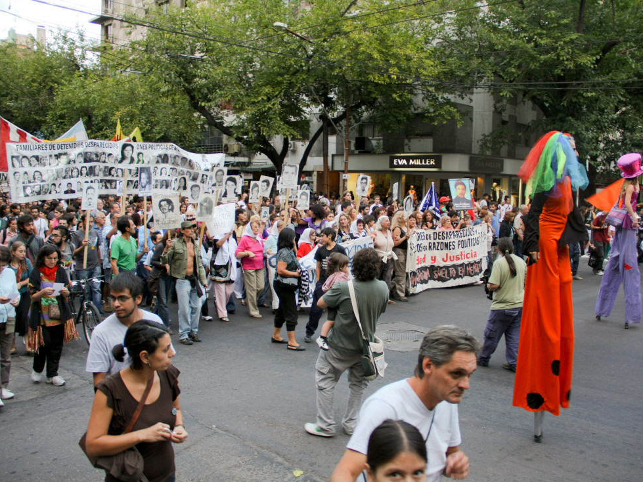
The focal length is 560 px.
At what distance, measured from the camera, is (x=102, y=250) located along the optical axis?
10.4 metres

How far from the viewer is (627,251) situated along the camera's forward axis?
8.81 m

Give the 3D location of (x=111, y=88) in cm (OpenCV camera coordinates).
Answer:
(-1198, -871, 3207)

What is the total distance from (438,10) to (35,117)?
2628cm

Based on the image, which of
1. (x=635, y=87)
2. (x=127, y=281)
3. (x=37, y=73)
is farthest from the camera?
(x=37, y=73)

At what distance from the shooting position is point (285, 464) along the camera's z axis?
15.0ft

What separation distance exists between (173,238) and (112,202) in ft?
28.3

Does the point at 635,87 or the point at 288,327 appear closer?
the point at 288,327

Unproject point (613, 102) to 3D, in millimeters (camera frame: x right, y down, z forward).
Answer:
(12653, -5984, 23688)

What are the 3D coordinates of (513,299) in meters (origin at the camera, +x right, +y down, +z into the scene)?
(2.37, 0.73, 6.80)

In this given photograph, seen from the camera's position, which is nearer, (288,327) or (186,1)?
(288,327)

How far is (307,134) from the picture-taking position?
37856 millimetres

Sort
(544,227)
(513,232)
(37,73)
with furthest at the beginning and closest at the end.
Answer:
(37,73)
(513,232)
(544,227)

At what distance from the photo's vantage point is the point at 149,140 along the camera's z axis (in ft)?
110

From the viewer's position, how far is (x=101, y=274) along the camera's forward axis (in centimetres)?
1014

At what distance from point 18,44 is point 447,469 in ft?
160

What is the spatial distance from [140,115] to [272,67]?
9091 mm

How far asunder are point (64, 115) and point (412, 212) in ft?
97.8

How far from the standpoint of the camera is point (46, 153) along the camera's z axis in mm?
9895

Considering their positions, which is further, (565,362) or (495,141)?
(495,141)

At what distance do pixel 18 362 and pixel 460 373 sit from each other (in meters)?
6.80

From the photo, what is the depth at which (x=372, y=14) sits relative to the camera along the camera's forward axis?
24243 mm

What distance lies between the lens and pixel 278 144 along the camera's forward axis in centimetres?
3854
